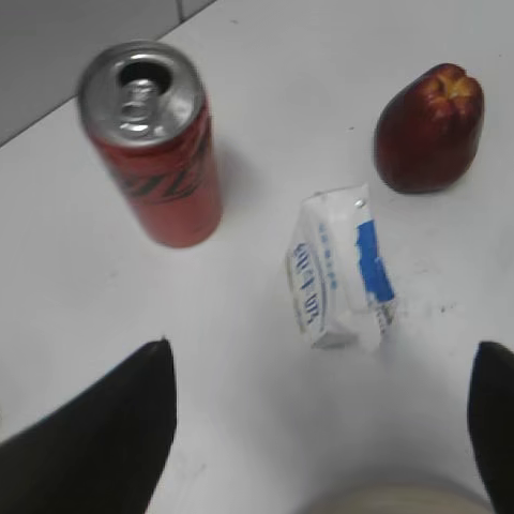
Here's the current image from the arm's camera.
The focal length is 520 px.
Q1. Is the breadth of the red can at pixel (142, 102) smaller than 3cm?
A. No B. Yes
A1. A

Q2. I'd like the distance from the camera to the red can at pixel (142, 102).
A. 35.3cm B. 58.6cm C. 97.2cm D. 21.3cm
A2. D

